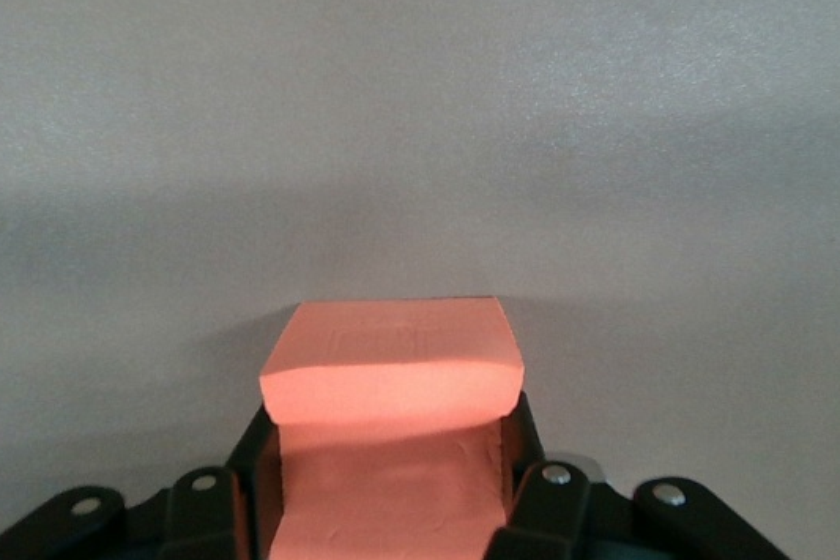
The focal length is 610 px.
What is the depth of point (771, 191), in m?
0.202
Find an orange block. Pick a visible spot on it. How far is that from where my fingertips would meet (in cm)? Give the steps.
Where the fingertips would meet: pixel (395, 420), depth ≈ 16.4 cm
Orange block: pixel (388, 393), depth ≈ 13.6 cm
Forward = object depth - fingertip depth = 13.6 - 16.4 = -2.8 cm
Right of the fingertips ≈ 0.0 cm
Down from the fingertips ≈ -1.6 cm
Total distance = √(forward² + right² + down²) = √((-2.8)² + 0.0² + (-1.6)²) = 3.2 cm
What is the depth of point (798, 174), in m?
0.202
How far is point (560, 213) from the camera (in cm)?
19.8
